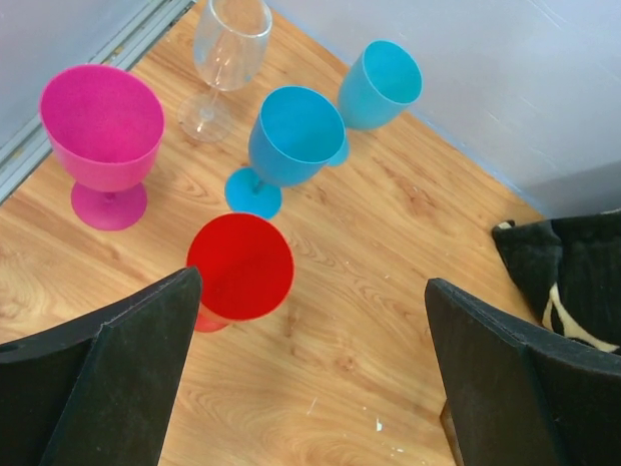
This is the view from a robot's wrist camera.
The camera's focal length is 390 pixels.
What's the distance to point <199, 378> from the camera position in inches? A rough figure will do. 16
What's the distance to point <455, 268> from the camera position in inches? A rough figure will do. 24
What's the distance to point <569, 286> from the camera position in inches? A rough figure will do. 22
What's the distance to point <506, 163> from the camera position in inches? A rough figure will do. 27
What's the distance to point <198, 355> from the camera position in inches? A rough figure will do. 16
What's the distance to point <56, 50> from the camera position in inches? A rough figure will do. 17
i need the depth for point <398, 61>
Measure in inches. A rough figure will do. 18
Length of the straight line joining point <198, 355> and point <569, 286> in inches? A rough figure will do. 21
